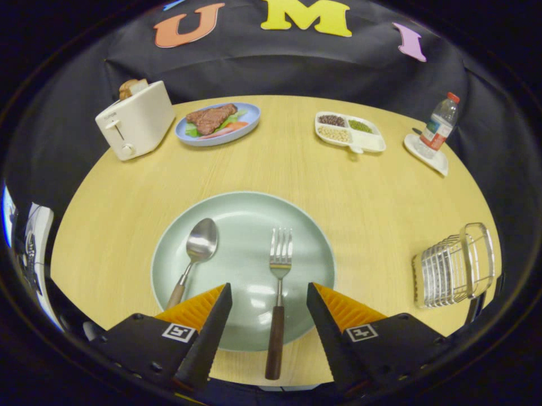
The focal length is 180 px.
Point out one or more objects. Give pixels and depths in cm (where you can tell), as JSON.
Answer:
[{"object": "spoon", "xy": [194, 260], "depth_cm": 19.4}, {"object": "water bottle", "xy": [438, 126]}, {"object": "wire cutlery holder", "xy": [451, 268]}, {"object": "fork", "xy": [279, 281], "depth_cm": 18.5}, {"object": "toaster", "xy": [135, 122], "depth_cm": 24.4}, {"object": "pale green plate", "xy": [248, 208], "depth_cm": 23.9}]

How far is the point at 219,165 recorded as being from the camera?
1.048 ft

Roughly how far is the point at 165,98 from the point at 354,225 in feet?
1.72

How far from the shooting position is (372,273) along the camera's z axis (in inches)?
7.34

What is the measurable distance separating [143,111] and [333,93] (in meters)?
0.70

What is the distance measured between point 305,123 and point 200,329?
48.3 centimetres

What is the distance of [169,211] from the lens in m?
0.26

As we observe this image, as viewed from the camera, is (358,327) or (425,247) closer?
(358,327)

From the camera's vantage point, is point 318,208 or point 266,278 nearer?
point 266,278

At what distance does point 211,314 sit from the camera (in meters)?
0.09

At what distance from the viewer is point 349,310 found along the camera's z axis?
0.09 m

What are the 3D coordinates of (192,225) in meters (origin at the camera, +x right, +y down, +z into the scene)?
(-0.102, 0.033, 0.220)

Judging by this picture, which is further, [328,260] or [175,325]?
[328,260]

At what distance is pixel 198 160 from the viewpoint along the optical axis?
331 mm

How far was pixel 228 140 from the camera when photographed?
1.130 ft

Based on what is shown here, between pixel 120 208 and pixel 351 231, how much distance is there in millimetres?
403

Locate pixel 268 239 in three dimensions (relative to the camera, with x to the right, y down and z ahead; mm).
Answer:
(-3, 51, 218)

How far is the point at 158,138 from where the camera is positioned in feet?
1.10
